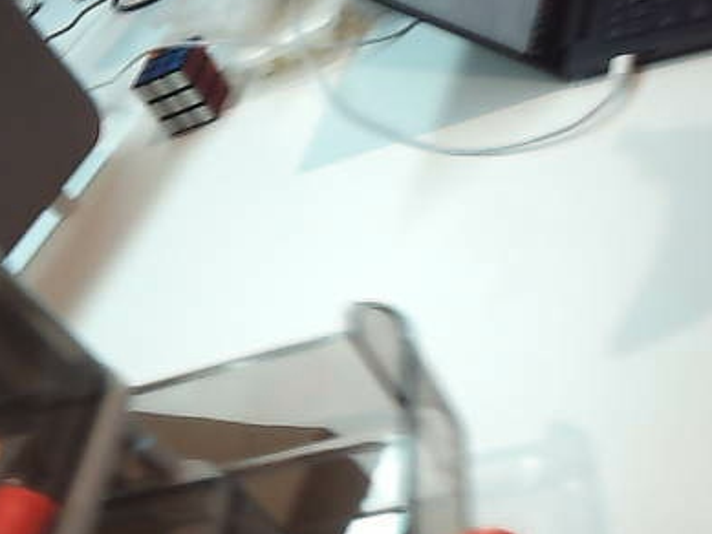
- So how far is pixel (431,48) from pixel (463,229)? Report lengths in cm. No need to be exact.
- 24 cm.
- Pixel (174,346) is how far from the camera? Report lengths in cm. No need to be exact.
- 57 cm.
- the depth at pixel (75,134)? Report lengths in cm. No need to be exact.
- 79 cm.
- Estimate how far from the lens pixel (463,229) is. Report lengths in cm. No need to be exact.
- 52 cm.
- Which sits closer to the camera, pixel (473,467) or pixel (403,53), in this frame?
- Pixel (473,467).
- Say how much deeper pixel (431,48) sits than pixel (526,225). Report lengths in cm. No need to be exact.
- 21 cm.
